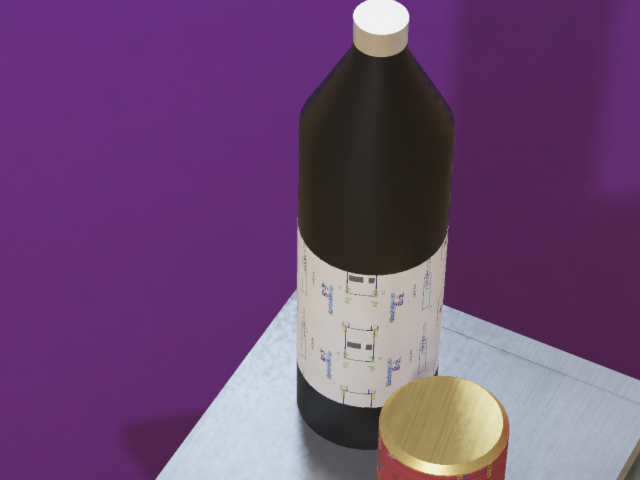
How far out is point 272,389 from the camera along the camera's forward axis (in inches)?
61.42

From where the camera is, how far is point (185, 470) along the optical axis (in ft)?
4.963

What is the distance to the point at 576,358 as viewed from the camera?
1.581m

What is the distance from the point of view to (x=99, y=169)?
2014 mm

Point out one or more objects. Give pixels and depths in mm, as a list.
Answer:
- bottle (370, 229): 1389 mm

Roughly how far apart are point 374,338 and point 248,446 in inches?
4.97

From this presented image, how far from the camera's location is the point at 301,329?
1.490 m

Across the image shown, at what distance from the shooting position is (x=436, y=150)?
137.1cm

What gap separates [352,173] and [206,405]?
0.917 metres

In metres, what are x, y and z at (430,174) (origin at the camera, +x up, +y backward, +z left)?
(0.036, -1.375, -0.061)

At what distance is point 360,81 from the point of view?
1347mm

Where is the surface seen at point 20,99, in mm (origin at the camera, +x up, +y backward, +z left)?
(110, -1942, 235)

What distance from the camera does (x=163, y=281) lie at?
6.970ft

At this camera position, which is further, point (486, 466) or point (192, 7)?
point (192, 7)

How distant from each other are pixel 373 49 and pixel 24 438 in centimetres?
97.9

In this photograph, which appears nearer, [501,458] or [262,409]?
[501,458]

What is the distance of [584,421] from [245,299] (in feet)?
2.179

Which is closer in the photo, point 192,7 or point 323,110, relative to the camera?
point 323,110
